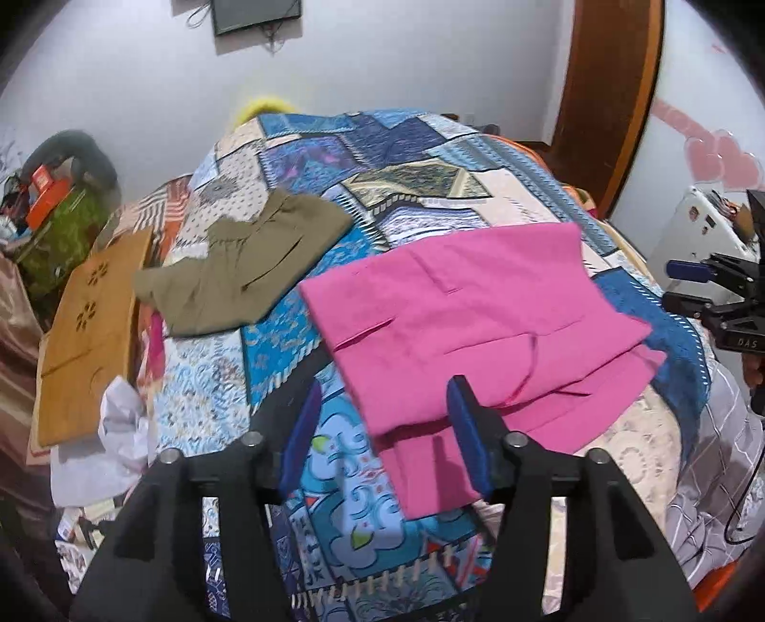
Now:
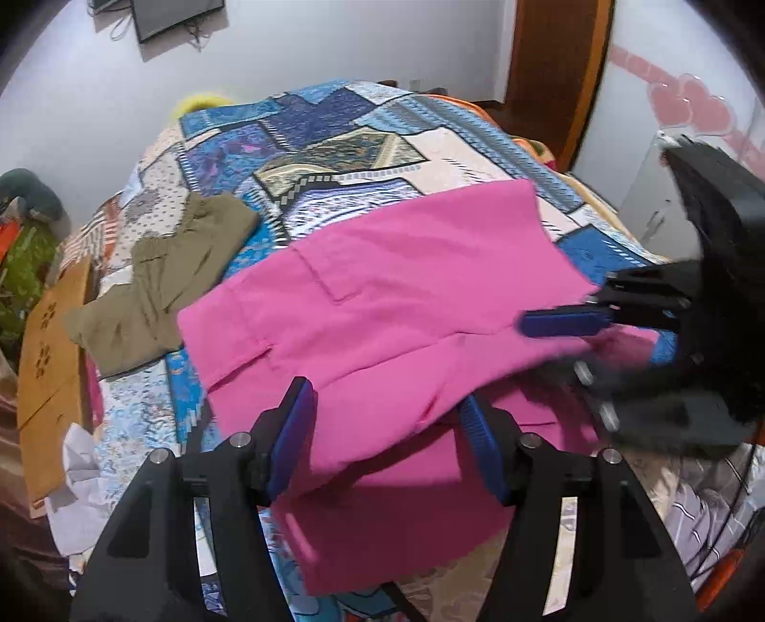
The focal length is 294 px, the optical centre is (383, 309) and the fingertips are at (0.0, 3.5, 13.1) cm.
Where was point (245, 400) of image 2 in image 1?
[371, 358]
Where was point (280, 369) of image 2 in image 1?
[402, 336]
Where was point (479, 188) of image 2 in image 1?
[538, 227]
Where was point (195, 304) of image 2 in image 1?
[316, 278]
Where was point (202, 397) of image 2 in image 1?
[294, 361]
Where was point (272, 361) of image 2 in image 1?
[394, 330]
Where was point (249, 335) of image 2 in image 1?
[374, 307]
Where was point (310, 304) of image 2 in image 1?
[424, 291]
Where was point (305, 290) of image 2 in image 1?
[419, 280]
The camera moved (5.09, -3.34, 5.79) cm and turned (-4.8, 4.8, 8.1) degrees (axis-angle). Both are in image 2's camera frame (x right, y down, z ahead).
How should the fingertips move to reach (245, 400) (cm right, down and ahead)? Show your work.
Same point in image 1: (371, 358)
Lens distortion: too large to triangulate
Depth ≈ 14.3 cm
Right of the camera ≈ -7.6 cm
Down from the camera ≈ 5.0 cm
Offset = (right, down, depth) − fingertips = (-7.6, 5.0, 14.3) − (0.0, 3.5, 13.1) = (-7.6, 1.5, 1.2) cm
Between the fingers? no
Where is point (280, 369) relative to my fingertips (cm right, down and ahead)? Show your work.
Same point in image 1: (402, 336)
Lens distortion: small
Without the rotation = (402, 336) rotated by (4.8, -4.8, -8.1) degrees = (379, 310)
Disparity in x = 379 − 280 = 99 px
Pixels from centre = 379 − 383 = -4 px
Depth = (focal length × move right − pixels from centre × move ahead) ÷ disparity = (294 × 5.09 − (-4) × 5.79) ÷ 99 = (1496.46 − (-23.16)) ÷ 99 = 1519.62 ÷ 99 = 15.3 cm
Right of the camera ≈ -5.7 cm
Down from the camera ≈ 3.3 cm
Offset = (right, down, depth) − fingertips = (-5.7, 3.3, 15.3) − (0.0, 3.5, 13.1) = (-5.7, -0.2, 2.2) cm
Between the fingers? no
